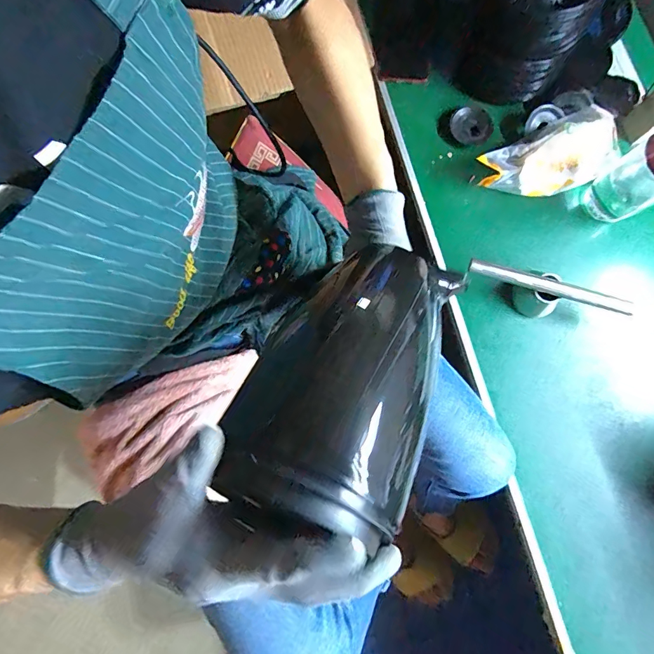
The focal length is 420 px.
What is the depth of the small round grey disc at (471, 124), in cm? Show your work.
Edge pixels: (448, 126), (494, 126)
True span: about 6.6 cm
Span in the image = 494 - 448 = 46 px
Depth = focal length * true span / span in the image = 420 * 6.6 / 46 = 60.3 cm
